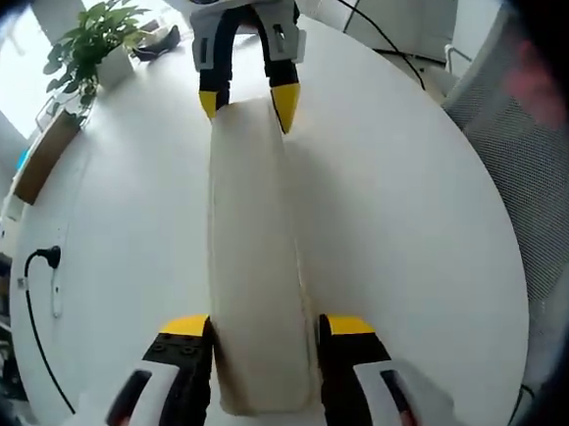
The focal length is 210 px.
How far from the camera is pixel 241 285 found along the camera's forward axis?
0.09 metres

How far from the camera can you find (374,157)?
171 millimetres

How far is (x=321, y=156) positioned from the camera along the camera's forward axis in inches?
6.93

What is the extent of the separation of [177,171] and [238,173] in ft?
0.34

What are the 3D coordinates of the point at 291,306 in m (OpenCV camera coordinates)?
(0.004, 0.043, 0.090)

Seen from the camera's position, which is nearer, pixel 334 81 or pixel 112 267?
pixel 112 267

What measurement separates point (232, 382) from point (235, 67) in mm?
396

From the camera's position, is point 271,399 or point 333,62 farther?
point 333,62

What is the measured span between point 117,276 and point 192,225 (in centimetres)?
10.2

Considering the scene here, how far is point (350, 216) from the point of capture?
0.490ft

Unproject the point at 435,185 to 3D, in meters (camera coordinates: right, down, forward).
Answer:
(0.139, -0.027, 0.153)

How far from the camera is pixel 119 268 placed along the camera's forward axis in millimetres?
150

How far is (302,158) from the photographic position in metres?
0.18

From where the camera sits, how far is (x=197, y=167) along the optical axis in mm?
187

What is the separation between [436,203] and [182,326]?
0.670ft

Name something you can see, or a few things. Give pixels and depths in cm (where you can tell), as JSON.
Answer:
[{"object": "plug", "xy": [53, 258]}, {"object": "grey mesh chair", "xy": [502, 112]}, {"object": "long cream cutlery case", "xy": [257, 250], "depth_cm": 10.2}, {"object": "potted plant", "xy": [91, 42]}, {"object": "white round table", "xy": [409, 210], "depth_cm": 14.6}]

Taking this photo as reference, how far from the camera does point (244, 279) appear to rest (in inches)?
3.76

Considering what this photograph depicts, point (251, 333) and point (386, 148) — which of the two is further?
point (386, 148)
